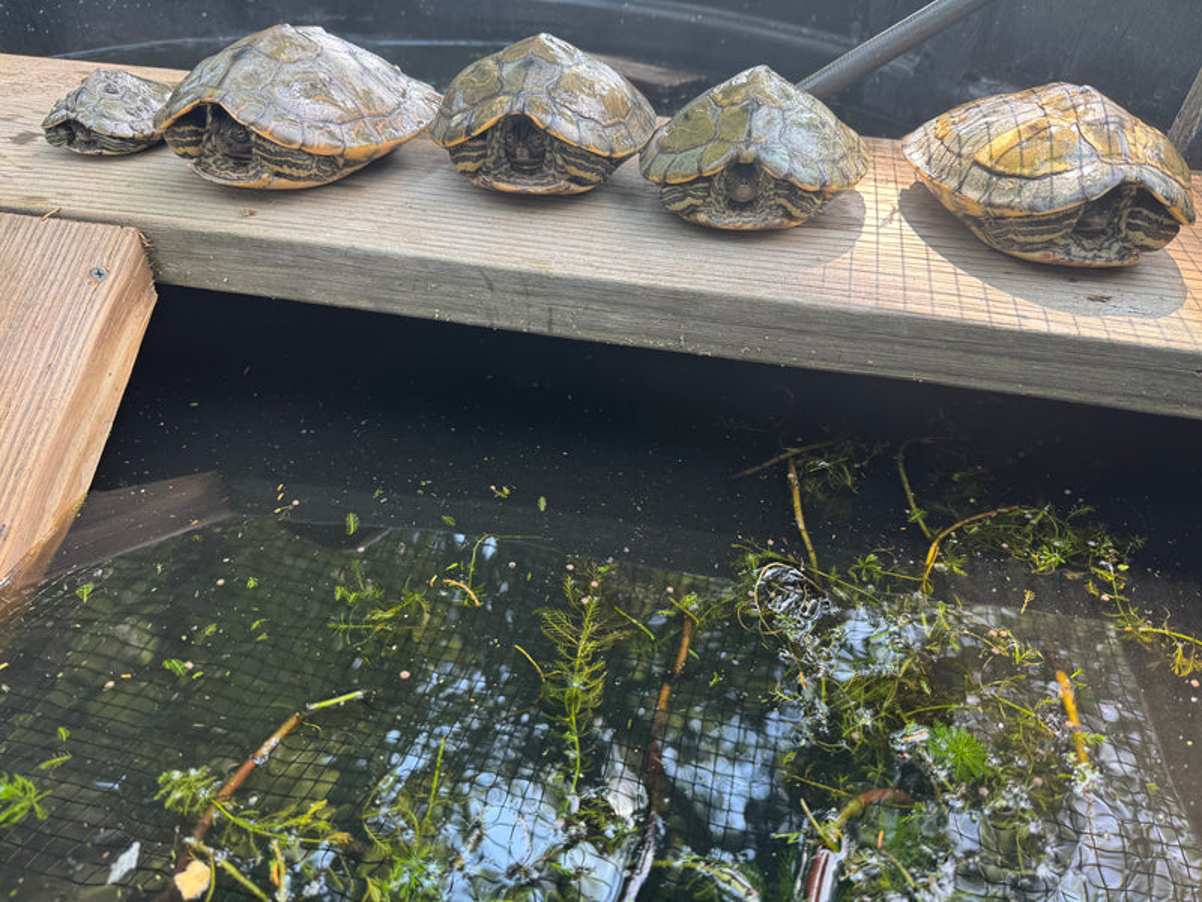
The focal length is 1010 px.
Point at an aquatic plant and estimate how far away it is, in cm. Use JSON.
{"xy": [577, 662], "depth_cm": 41.1}
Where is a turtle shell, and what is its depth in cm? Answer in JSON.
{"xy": [1055, 176], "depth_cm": 43.7}
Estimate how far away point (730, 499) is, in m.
0.490
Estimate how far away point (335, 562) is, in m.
0.454
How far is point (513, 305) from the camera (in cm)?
47.1
